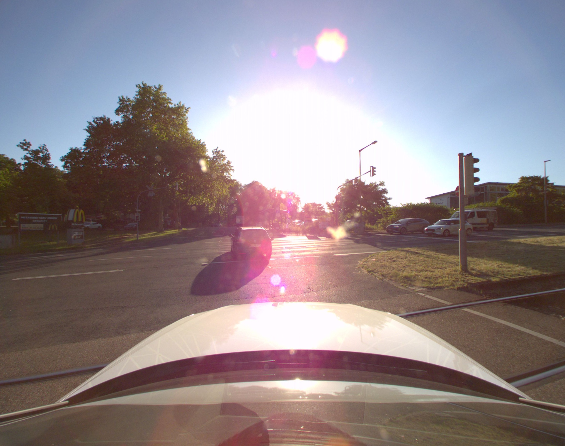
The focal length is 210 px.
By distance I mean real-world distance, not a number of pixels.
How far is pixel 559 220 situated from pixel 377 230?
35144 millimetres

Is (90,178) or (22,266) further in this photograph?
(90,178)

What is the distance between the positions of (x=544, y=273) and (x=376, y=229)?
23340 mm

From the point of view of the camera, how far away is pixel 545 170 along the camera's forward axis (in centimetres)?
3377

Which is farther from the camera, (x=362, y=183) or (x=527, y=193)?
(x=527, y=193)

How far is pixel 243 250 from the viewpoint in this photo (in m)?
8.80

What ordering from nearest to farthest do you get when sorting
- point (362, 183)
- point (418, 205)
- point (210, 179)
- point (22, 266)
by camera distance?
1. point (22, 266)
2. point (362, 183)
3. point (418, 205)
4. point (210, 179)

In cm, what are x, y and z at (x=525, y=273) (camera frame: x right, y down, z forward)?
(647, 139, 573)

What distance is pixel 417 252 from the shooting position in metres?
9.47

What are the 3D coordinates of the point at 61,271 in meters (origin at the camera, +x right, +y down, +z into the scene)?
(-9.03, 1.99, 8.49)

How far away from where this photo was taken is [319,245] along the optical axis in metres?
14.8

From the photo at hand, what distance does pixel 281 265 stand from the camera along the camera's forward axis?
26.1ft

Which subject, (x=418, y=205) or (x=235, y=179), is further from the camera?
(x=235, y=179)

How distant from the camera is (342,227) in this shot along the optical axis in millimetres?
27181

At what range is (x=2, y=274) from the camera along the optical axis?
8532 mm

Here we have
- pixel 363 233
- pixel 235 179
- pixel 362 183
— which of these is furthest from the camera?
pixel 235 179

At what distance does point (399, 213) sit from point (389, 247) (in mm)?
19987

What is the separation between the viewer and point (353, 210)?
30.0 m

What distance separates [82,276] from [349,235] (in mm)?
21034

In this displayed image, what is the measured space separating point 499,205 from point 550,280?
4769 cm

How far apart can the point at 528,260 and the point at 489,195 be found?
65.4 meters

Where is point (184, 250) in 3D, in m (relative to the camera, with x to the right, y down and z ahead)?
(-7.05, 1.93, 14.58)

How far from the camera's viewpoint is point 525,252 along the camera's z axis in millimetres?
8745
